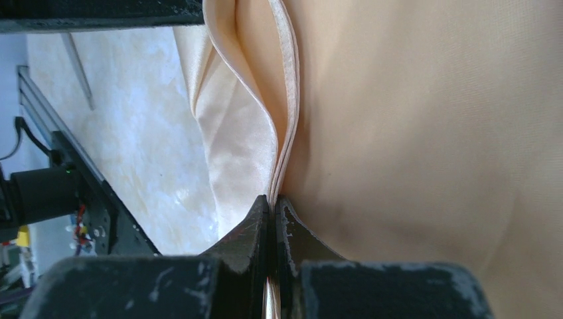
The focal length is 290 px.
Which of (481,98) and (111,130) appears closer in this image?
(481,98)

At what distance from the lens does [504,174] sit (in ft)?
0.313

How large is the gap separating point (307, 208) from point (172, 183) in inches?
5.37

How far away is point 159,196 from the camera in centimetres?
25.2

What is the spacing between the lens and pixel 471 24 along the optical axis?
94 millimetres

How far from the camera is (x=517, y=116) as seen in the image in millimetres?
91

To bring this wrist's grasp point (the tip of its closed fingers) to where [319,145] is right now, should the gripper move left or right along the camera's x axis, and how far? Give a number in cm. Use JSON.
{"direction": "right", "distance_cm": 2.2}

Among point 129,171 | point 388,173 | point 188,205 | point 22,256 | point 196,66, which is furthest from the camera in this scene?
point 22,256

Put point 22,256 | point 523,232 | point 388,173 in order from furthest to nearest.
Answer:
point 22,256 > point 388,173 > point 523,232

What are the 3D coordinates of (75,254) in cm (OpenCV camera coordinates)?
(-30.4, 13.7, 41.8)

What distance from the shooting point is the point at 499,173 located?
9.6 centimetres

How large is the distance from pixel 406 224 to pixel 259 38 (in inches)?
4.36

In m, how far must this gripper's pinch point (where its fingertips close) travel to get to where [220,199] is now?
0.047

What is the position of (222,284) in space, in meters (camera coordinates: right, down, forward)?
(-0.008, 0.016, 0.037)

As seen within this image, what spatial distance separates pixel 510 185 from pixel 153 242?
281 millimetres

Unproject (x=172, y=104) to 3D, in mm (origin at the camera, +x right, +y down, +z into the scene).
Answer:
(-82, -43, 215)

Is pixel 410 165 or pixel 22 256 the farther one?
pixel 22 256

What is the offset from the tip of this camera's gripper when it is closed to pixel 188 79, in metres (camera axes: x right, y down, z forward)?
(-0.052, -0.070, 0.023)

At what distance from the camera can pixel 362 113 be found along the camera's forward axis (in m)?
0.121

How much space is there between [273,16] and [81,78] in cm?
29.0

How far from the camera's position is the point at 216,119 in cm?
17.0

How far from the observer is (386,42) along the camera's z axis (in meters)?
0.112

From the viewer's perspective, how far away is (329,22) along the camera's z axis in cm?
12.3

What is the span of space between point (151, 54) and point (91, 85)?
13.8 cm

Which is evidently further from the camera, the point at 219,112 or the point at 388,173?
the point at 219,112

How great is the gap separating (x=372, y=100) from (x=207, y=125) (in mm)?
99

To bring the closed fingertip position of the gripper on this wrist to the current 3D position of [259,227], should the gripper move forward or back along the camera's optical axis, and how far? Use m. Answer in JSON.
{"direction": "back", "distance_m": 0.050}
